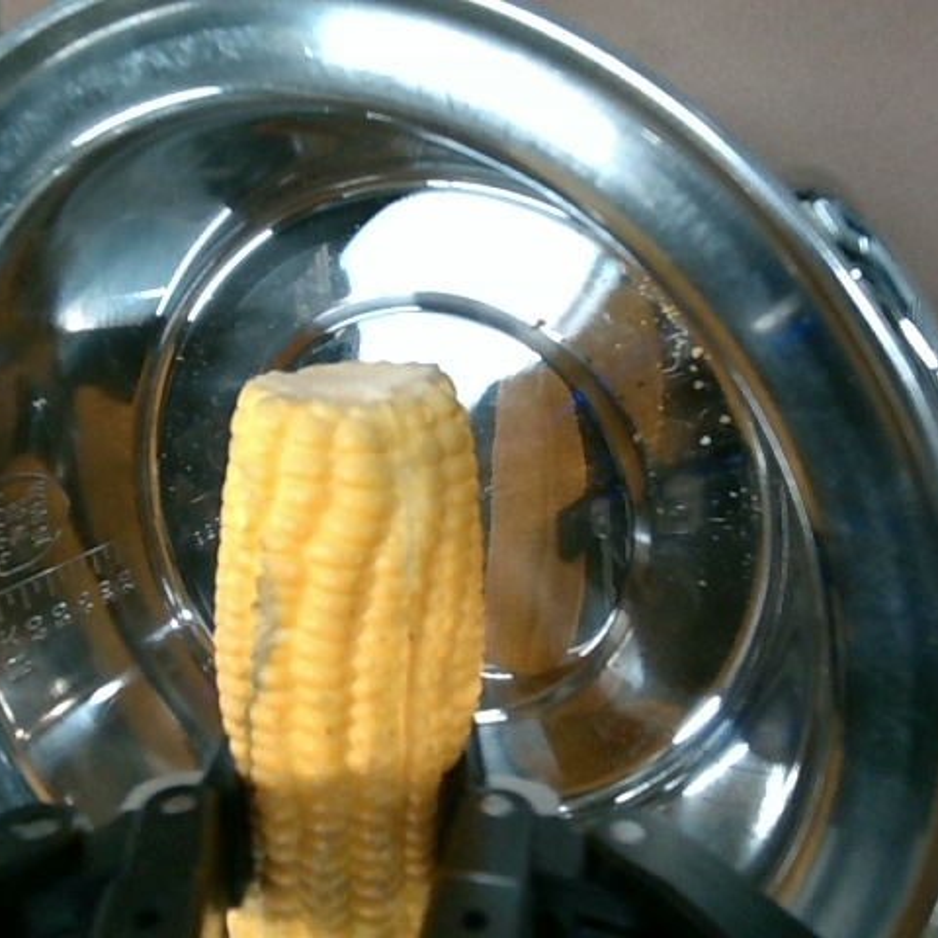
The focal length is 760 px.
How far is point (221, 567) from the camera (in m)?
0.12
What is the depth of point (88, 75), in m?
0.13
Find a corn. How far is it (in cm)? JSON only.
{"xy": [352, 555], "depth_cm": 11.5}
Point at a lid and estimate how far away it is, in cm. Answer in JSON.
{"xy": [153, 206], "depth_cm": 18.1}
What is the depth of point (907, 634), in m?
0.11
